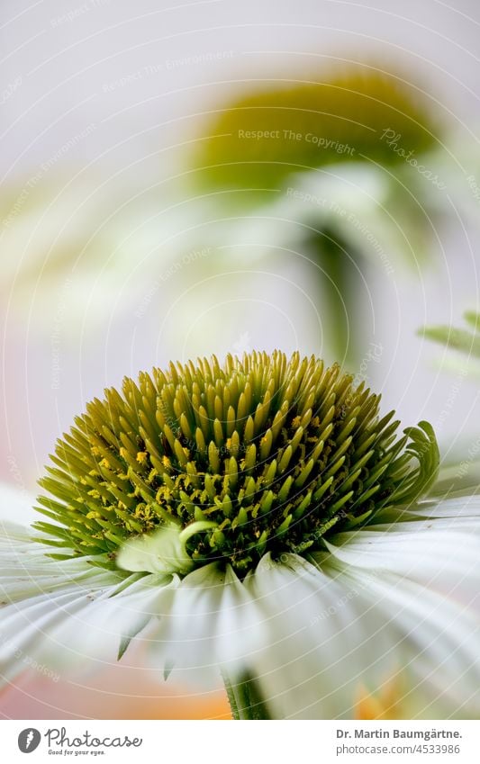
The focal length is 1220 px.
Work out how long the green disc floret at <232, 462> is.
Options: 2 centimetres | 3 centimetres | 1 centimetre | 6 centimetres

3 centimetres

